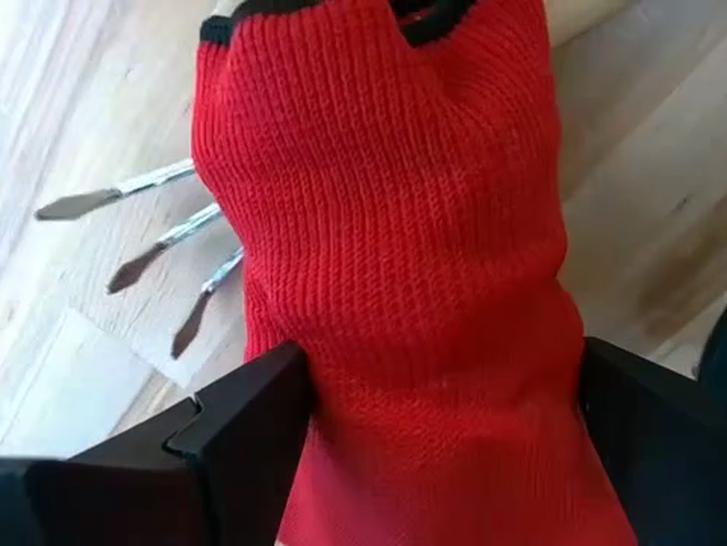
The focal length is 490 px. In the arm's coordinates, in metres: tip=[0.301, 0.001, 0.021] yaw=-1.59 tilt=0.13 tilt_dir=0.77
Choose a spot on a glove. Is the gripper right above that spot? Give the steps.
Glove: pixel (376, 129)
Going straight down, the gripper lands at: (443, 363)
Gap right in the picture ≈ -0.011 m
Gap up in the picture ≈ 0.049 m
Picture right, in the arm's axes = (cos(yaw), sin(yaw)) = (cos(-1.59), sin(-1.59)) = (-0.019, -1.000)
Picture up, in the arm's axes = (-sin(yaw), cos(yaw)) = (1.000, -0.019)
Move = gap right × picture right + gap up × picture up = -0.011 × (-0.019, -1.000) + 0.049 × (1.000, -0.019) = (0.049, 0.010) m
New position = tip + move = (0.301, 0.001) + (0.049, 0.010) = (0.350, 0.011) m
Length of the move = √(0.049² + 0.010²) = 0.050 m
Lined up (within 0.02 m)? 0.050 ≥ 0.02, so no
